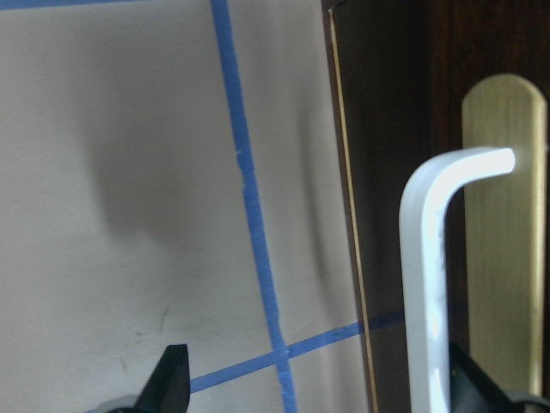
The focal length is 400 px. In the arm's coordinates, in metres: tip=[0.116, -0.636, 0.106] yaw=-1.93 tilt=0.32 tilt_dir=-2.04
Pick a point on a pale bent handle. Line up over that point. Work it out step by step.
Pale bent handle: at (425, 285)
Where the gripper would land: (245, 272)
Gap right in the image ≈ 0.026 m
Gap up in the image ≈ 0.036 m (measured in the arm's xy plane; from this camera angle, the point appears below the landing spot)
Image right, in the arm's axes = (cos(yaw), sin(yaw)) = (cos(-1.93), sin(-1.93)) = (-0.352, -0.936)
Image up, in the arm's axes = (-sin(yaw), cos(yaw)) = (0.936, -0.352)
Move = gap right * image right + gap up * image up = 0.026 * (-0.352, -0.936) + 0.036 * (0.936, -0.352) = (0.025, -0.037) m
New position = tip + move = (0.116, -0.636) + (0.025, -0.037) = (0.141, -0.673) m
Length of the move = sqrt(0.025^2 + (-0.037)^2) = 0.045 m
Lined up before moving (within 0.02 m)? 0.045 >= 0.02, so no
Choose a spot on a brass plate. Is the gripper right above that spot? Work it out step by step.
Brass plate: at (504, 216)
Where the gripper would land: (245, 272)
Gap right in the image ≈ 0.058 m
Gap up in the image ≈ 0.057 m
Image right, in the arm's axes = (cos(yaw), sin(yaw)) = (cos(-1.93), sin(-1.93)) = (-0.352, -0.936)
Image up, in the arm's axes = (-sin(yaw), cos(yaw)) = (0.936, -0.352)
Move = gap right * image right + gap up * image up = 0.058 * (-0.352, -0.936) + 0.057 * (0.936, -0.352) = (0.033, -0.074) m
New position = tip + move = (0.116, -0.636) + (0.033, -0.074) = (0.149, -0.710) m
Length of the move = sqrt(0.033^2 + (-0.074)^2) = 0.081 m
Lined up (within 0.02 m)? 0.081 >= 0.02, so no
